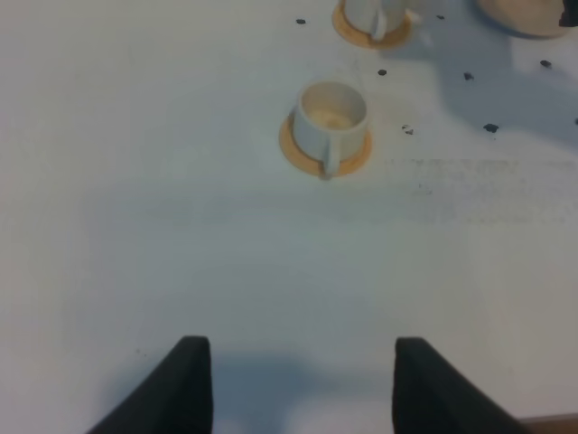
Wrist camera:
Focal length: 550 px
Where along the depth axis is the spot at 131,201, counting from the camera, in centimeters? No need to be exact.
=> Around 36 centimeters.
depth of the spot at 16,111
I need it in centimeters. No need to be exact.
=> Close to 40 centimeters.
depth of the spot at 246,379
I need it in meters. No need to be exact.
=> Depth: 0.31 meters.
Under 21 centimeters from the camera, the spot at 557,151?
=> Nope.
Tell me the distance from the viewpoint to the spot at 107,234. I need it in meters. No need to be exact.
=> 0.35 meters.
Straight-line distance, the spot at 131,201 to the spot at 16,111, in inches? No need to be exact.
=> approx 5 inches
